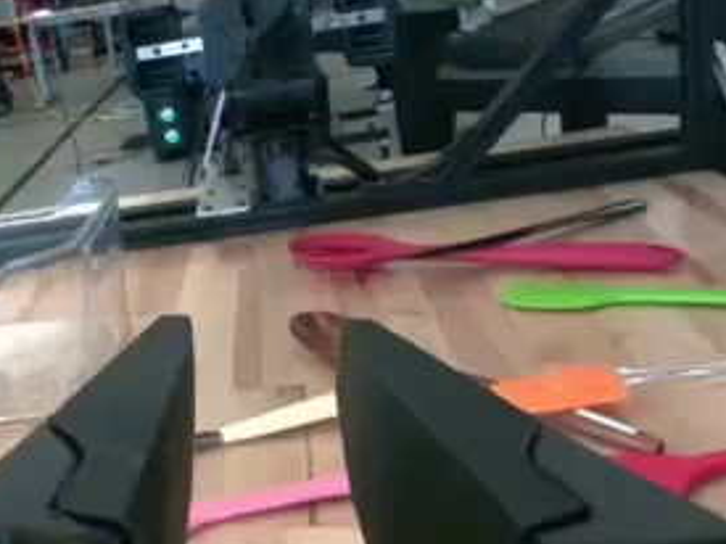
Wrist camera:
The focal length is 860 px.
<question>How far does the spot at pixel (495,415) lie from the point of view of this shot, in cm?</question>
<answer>The depth is 8.2 centimeters.</answer>
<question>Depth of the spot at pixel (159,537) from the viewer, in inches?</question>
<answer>Roughly 2.9 inches.</answer>
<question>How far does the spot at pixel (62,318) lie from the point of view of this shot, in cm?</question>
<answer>It's roughly 49.1 centimeters from the lens.</answer>
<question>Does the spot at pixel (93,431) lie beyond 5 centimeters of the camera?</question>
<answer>yes</answer>
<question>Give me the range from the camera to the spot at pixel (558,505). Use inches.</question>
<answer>2.6 inches or so.</answer>
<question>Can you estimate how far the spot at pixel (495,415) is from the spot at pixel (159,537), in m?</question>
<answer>Close to 0.032 meters.</answer>
